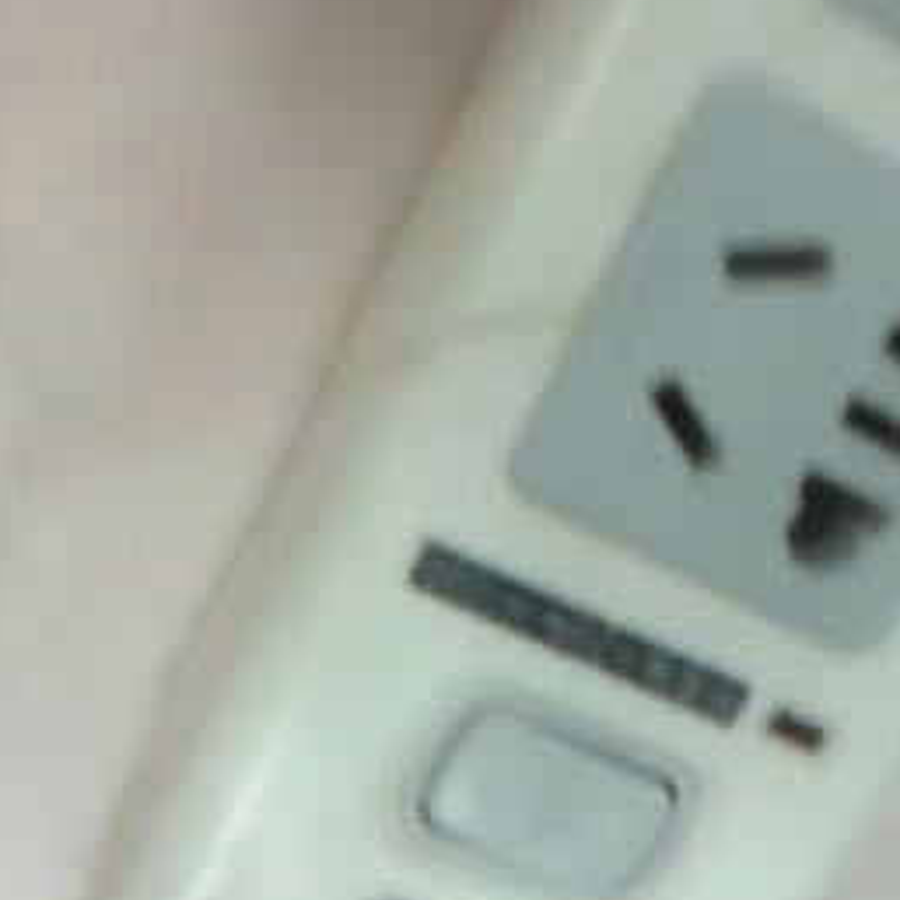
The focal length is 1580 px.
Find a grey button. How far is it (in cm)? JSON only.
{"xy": [527, 796], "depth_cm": 12.9}
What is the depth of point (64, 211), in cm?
14.1
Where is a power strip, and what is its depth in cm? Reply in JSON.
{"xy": [884, 120], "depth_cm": 11.4}
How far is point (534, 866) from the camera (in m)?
0.132
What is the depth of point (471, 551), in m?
0.121
